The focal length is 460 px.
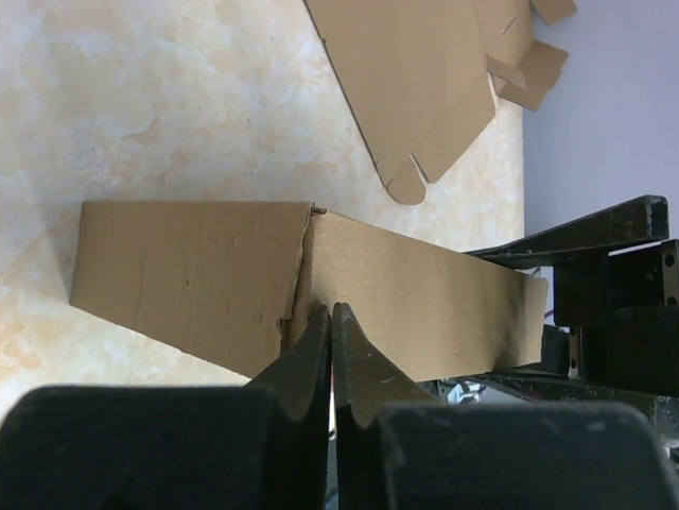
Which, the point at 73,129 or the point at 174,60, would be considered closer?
the point at 73,129

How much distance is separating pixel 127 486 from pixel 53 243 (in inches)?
10.43

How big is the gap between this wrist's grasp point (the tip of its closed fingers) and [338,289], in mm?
10

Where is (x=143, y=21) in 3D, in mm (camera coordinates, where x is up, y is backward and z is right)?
(142, -275, -119)

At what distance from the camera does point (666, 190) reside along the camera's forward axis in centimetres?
71.7

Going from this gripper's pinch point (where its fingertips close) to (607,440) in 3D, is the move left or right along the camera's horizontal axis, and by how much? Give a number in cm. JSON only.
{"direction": "right", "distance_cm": 2.1}

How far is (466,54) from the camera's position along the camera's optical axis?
56.4 cm

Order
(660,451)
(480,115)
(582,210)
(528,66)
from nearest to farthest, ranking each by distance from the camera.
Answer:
(660,451), (480,115), (528,66), (582,210)

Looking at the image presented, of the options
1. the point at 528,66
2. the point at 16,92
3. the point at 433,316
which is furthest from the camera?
the point at 528,66

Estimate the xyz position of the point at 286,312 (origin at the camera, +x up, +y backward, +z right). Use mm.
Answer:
(-18, -146, -17)

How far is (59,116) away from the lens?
24.6 centimetres

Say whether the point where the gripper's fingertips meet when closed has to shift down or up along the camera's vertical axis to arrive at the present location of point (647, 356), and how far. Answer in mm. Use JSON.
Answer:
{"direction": "down", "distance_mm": 29}

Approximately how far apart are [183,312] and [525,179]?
2.608 ft

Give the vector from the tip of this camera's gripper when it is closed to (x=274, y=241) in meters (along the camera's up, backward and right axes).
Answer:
(0.024, -0.003, -0.020)

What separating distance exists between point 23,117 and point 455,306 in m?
0.240

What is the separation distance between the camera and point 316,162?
1.311 feet

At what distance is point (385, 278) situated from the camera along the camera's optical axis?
0.176m

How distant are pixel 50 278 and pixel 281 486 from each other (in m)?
0.257

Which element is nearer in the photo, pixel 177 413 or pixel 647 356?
pixel 177 413

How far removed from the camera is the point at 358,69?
42.7 centimetres

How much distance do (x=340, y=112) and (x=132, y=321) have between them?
27.9cm

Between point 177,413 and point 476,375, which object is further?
point 476,375

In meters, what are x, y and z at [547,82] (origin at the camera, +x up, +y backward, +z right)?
(0.256, -0.680, 0.309)

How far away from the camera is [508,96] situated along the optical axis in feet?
2.159

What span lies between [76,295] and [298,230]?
0.176 meters

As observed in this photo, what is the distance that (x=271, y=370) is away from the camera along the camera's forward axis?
0.092m

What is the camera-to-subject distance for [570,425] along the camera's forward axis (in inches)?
1.28
